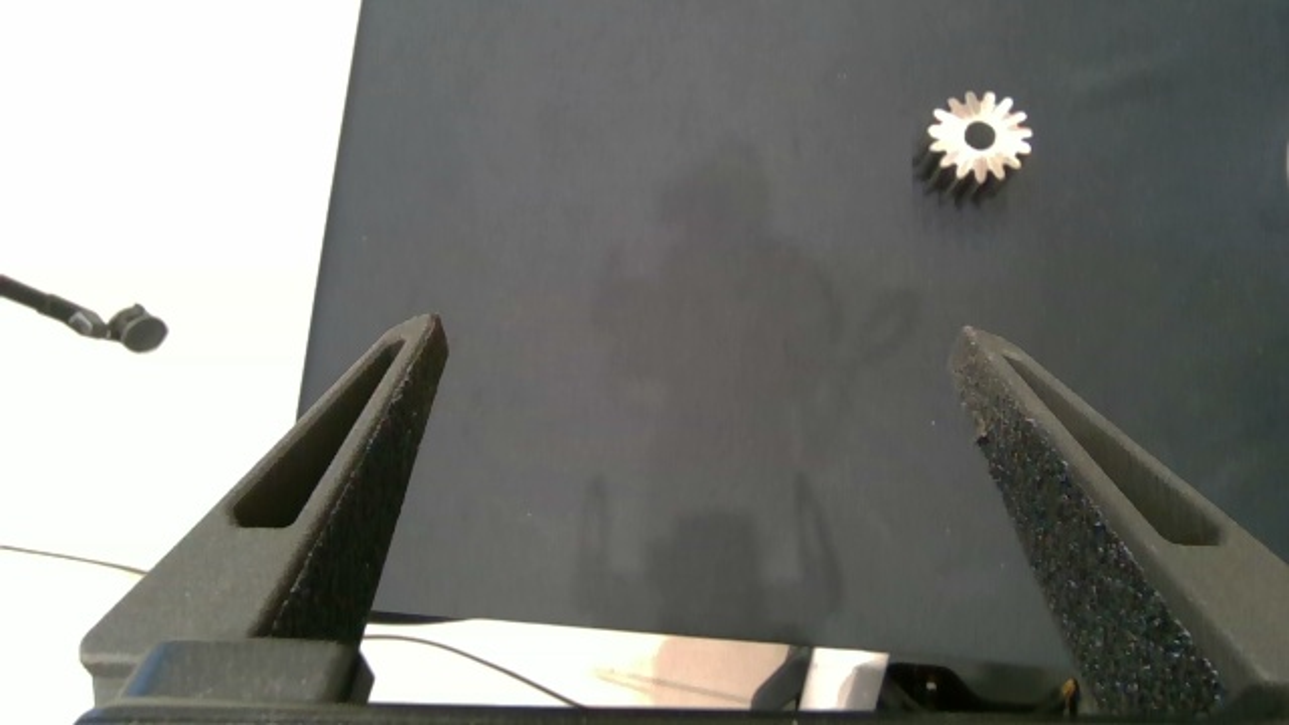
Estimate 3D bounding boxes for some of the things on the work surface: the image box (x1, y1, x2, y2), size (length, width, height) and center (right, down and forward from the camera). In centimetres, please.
- metal gear: [914, 93, 1033, 195]; [5.3, 4.7, 3.2]; [17.3, -11.2, 34.8] cm

